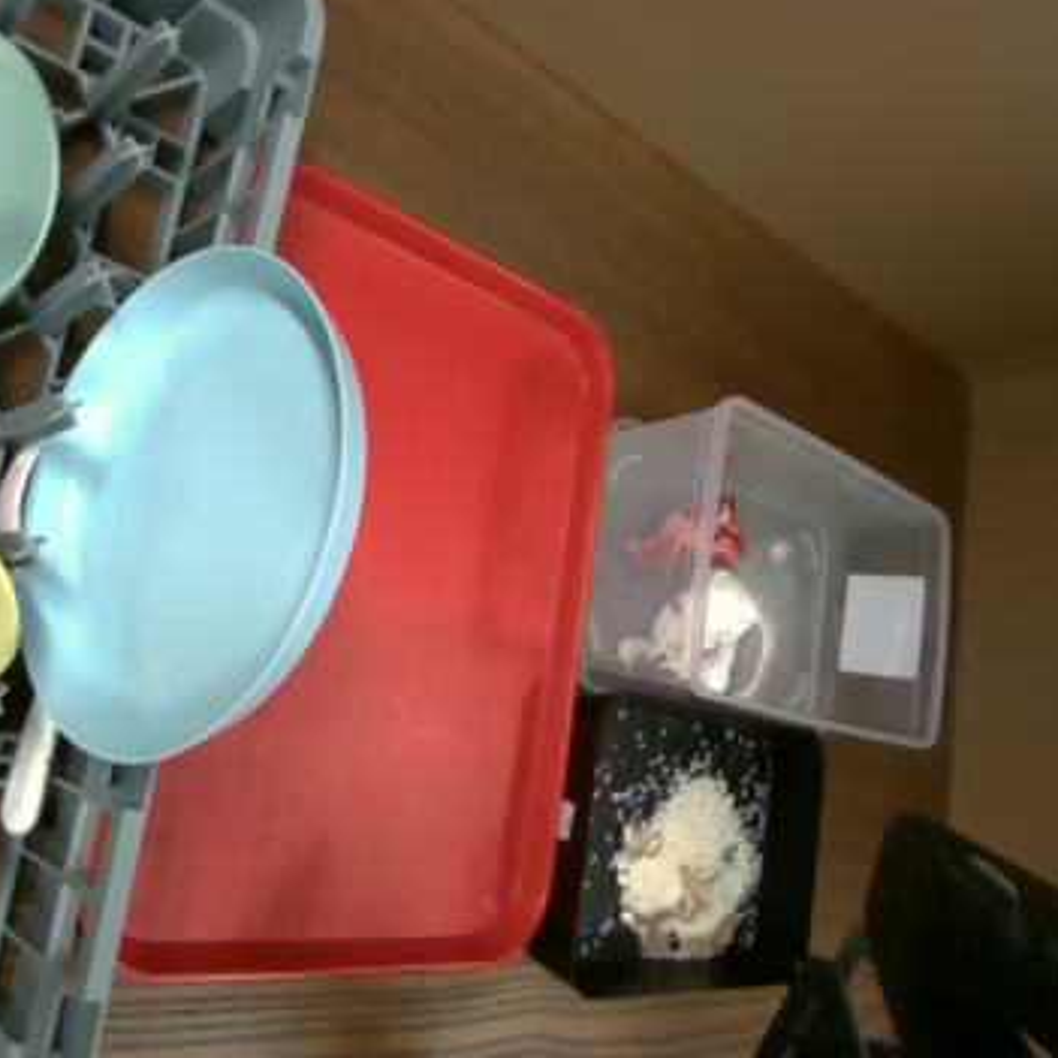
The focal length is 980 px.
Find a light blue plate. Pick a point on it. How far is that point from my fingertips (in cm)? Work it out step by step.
Where the fingertips would meet: at (393, 864), depth ≈ 9.5 cm
Light blue plate: at (191, 501), depth ≈ 36.6 cm
Ahead = object depth - fingertip depth = 36.6 - 9.5 = 27.1 cm
Right of the fingertips ≈ -7.8 cm
Down from the fingertips ≈ -4.0 cm
Straight-line distance = sqrt(ahead^2 + right^2 + down^2) = sqrt(27.1^2 + (-7.8)^2 + (-4.0)^2) = 28.5 cm
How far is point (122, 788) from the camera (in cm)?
36.2
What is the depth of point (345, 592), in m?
0.528
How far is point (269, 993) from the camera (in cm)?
49.1
